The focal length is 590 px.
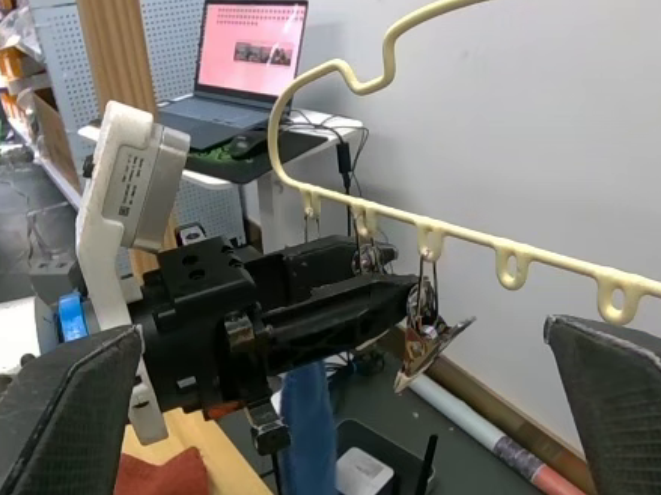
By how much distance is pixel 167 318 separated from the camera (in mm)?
193

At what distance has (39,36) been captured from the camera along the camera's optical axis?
1537mm

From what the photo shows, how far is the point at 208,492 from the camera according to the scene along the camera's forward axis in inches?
15.68

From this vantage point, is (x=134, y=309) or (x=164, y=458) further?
(x=164, y=458)

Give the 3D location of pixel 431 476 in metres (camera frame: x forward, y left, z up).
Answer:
(1.156, -0.199, -0.454)

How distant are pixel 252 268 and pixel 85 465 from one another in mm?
171

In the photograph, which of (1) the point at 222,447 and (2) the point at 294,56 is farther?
(2) the point at 294,56

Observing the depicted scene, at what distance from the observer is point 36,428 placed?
65 millimetres

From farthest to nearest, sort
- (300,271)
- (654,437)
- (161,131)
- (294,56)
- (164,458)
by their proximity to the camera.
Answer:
1. (294,56)
2. (164,458)
3. (300,271)
4. (161,131)
5. (654,437)

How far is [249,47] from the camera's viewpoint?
142.6 cm

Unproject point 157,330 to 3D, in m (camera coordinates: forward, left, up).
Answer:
(0.195, 0.059, -0.028)

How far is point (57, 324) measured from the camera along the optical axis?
21.1cm

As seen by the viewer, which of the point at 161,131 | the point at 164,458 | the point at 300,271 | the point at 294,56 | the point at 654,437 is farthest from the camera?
the point at 294,56

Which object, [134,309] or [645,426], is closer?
[645,426]

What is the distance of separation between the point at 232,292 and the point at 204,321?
0.046 ft

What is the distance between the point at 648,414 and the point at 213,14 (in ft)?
5.13

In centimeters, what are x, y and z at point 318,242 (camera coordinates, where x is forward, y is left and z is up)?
(25.8, 0.6, 0.2)

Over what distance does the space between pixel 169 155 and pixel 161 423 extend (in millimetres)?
95

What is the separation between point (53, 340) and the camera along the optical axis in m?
0.20

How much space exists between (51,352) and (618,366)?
0.08 m

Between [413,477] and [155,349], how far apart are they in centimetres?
101.9

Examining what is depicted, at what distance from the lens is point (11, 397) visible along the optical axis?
0.07m

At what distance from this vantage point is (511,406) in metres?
1.23
